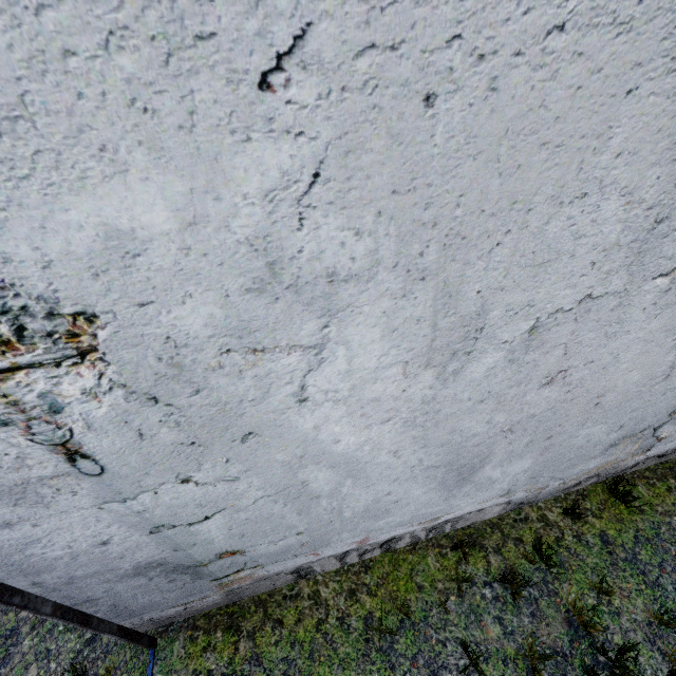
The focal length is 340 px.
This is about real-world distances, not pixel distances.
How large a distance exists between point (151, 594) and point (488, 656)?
11.2ft

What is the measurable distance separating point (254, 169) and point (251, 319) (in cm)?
63

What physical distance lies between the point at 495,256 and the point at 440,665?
13.5 ft

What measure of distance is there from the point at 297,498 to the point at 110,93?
105 inches

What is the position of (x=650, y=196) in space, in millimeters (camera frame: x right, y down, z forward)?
(1535, -693, 1662)

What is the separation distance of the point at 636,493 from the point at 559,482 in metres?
1.26

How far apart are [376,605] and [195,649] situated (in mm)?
2026

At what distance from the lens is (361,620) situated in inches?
147

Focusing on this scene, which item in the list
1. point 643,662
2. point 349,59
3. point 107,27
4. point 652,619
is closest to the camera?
point 107,27

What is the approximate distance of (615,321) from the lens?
2268 millimetres

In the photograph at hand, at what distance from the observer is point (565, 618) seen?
11.6 ft

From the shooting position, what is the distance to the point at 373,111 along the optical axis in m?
1.13

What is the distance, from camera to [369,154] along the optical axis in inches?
47.9

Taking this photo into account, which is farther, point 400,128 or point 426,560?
point 426,560

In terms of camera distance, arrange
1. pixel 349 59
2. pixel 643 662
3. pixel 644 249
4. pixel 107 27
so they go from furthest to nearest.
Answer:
1. pixel 643 662
2. pixel 644 249
3. pixel 349 59
4. pixel 107 27

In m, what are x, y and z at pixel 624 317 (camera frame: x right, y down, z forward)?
(1.92, -0.14, 2.26)

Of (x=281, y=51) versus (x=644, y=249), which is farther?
(x=644, y=249)

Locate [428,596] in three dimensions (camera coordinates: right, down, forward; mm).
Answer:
(1028, 2938, 3846)

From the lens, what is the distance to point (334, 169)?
4.00 feet

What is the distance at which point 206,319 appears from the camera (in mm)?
1479

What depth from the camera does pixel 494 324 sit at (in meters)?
1.98

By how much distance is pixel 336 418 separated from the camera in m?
2.18

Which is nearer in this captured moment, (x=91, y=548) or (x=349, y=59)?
(x=349, y=59)
